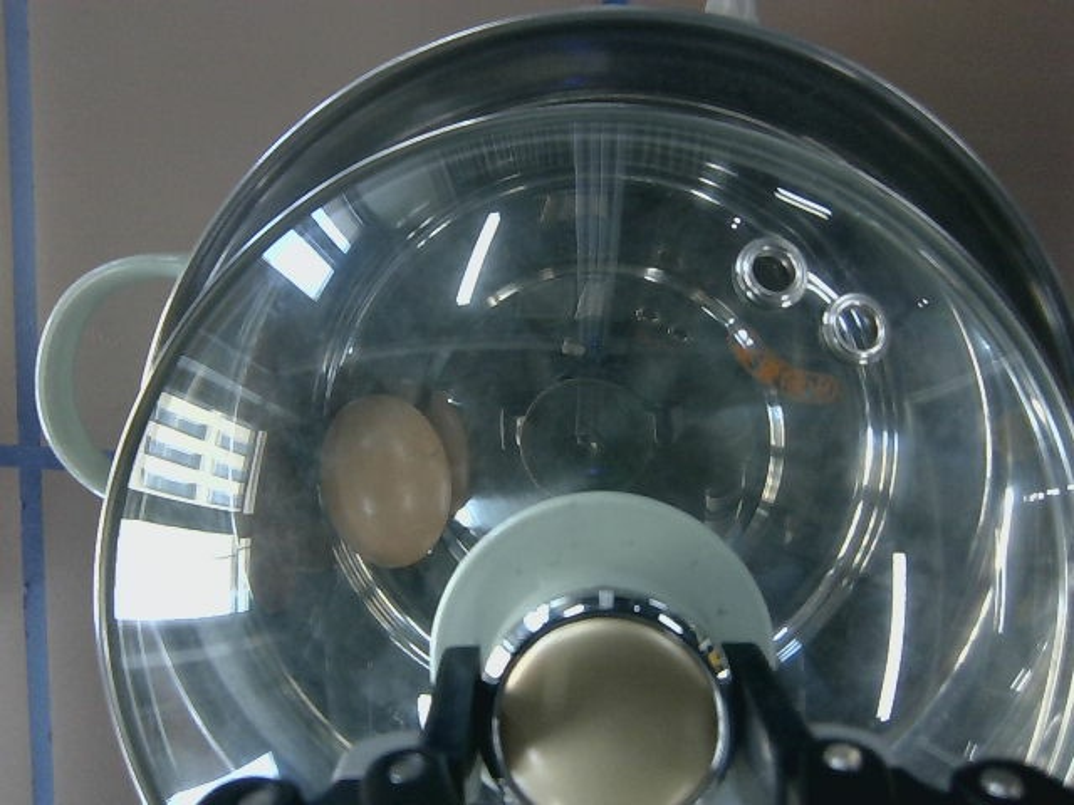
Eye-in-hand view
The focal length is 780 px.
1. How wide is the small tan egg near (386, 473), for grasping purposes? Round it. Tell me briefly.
That'd be about 4 cm.
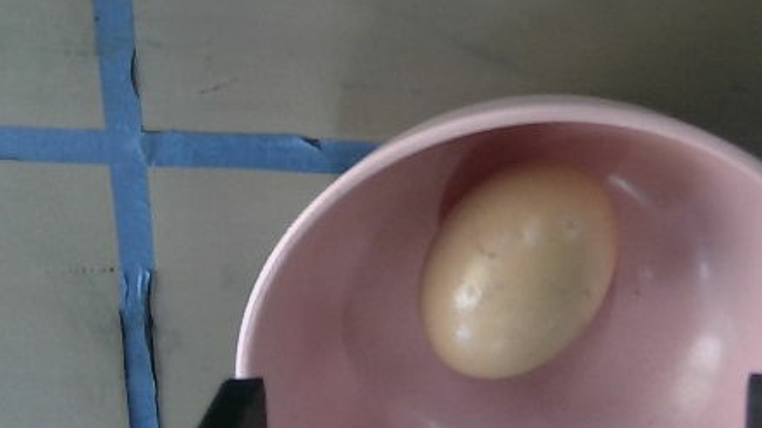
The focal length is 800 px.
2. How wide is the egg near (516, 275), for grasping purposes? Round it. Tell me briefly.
That'd be about 4 cm.
